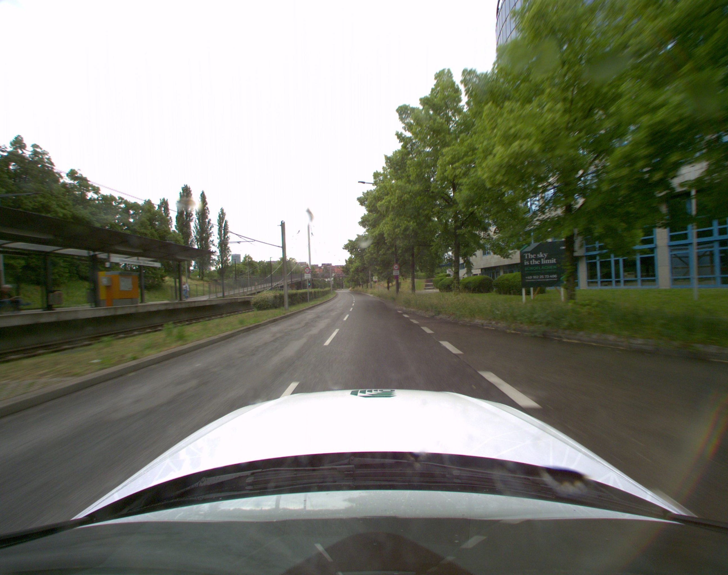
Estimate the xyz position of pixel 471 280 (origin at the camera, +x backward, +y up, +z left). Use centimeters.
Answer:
(-3212, 63, -1214)

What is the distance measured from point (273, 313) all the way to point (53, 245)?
9.49 meters

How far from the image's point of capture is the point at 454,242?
16.0 m

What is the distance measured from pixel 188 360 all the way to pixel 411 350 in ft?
16.8

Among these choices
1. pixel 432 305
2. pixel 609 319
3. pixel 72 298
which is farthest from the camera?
pixel 72 298

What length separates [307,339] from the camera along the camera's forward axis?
8377 millimetres

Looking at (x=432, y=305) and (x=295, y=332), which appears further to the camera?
(x=432, y=305)

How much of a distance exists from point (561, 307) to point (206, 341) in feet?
36.4

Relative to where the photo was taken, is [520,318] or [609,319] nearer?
[609,319]

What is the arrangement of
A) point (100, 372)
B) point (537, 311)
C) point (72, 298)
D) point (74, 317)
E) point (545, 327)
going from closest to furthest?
point (100, 372) → point (545, 327) → point (537, 311) → point (74, 317) → point (72, 298)

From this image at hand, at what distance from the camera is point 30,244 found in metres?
10.9

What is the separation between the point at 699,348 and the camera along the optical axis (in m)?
5.94

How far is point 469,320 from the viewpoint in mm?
11947

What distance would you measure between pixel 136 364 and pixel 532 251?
20.8 meters

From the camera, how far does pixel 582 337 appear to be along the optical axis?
25.0 ft

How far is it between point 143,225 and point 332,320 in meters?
48.7

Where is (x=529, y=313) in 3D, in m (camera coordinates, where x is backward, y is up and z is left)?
(-9.31, -0.93, -5.48)

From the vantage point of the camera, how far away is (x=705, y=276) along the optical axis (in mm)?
18532

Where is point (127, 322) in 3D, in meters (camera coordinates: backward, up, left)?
(-12.85, -1.72, 11.42)

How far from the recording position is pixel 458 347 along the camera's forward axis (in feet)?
23.7

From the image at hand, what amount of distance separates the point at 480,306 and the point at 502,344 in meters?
4.15

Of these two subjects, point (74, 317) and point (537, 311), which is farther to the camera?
point (74, 317)

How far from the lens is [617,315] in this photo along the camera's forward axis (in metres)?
7.45
